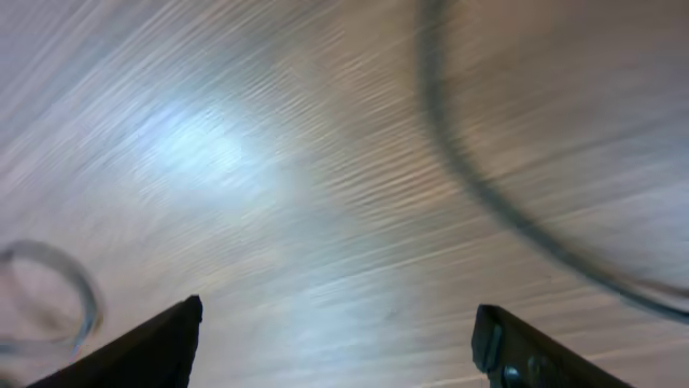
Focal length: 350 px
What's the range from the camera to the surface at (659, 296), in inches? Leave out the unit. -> 6.6
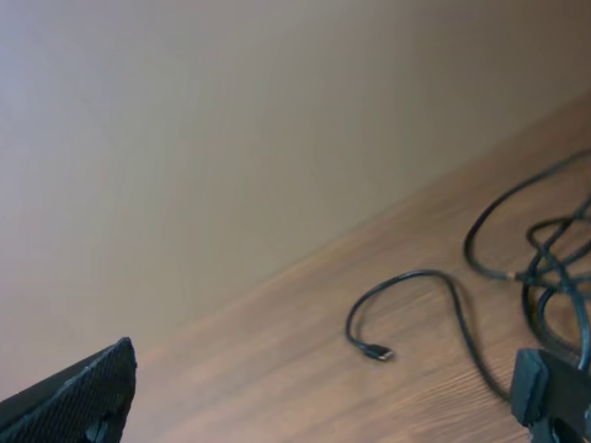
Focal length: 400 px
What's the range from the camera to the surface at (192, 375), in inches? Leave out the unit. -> 21.3
